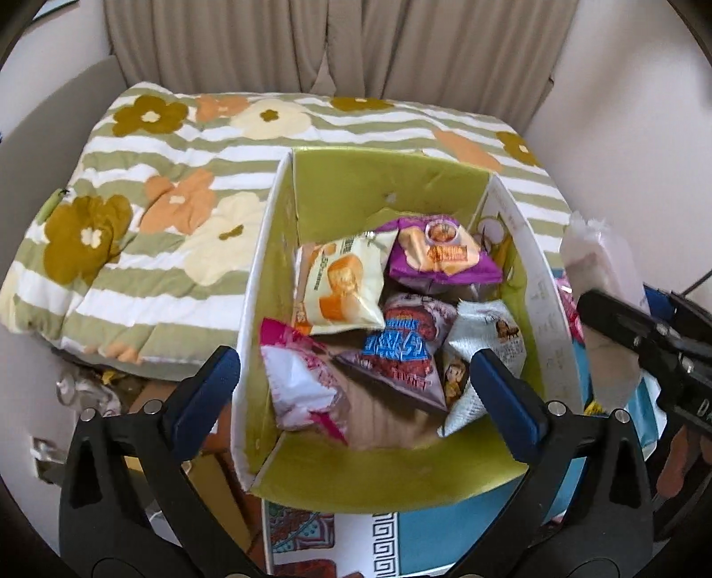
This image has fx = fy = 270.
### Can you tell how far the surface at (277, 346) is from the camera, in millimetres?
181 mm

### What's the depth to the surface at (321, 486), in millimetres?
132 mm

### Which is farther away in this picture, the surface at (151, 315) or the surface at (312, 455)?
the surface at (151, 315)

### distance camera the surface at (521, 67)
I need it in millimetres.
889 mm

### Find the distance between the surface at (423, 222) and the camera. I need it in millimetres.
281 mm

